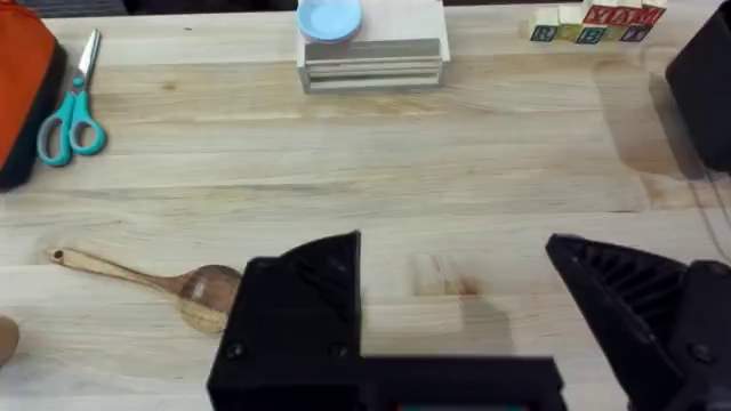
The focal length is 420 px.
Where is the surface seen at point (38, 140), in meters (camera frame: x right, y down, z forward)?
(-0.400, -0.085, 0.514)

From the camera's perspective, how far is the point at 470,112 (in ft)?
1.745

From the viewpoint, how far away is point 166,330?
0.444 meters

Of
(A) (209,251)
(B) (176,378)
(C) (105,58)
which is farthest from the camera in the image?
(C) (105,58)

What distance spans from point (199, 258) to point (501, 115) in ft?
1.333

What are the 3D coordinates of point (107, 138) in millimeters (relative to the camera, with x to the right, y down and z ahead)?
(-323, -90, 528)

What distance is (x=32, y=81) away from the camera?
0.518m

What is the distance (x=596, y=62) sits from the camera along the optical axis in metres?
0.555

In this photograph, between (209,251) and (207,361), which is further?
(209,251)

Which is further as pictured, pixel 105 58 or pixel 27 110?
pixel 105 58

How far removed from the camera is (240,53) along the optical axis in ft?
1.876

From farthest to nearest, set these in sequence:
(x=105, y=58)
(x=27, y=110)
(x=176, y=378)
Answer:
(x=105, y=58), (x=27, y=110), (x=176, y=378)

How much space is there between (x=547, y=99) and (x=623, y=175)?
13.0 cm

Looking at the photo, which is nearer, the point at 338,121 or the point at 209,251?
the point at 209,251

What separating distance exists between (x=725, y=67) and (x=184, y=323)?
2.013 ft

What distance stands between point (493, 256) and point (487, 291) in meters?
0.041

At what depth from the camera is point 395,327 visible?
441 millimetres

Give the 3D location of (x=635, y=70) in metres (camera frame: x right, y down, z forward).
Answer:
(0.362, -0.185, 0.549)

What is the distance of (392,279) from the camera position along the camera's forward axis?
18.07 inches

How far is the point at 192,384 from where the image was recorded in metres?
0.425

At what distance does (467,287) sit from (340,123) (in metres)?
0.252

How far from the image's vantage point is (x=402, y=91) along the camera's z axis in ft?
1.785

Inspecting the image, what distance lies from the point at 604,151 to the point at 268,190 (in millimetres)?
411
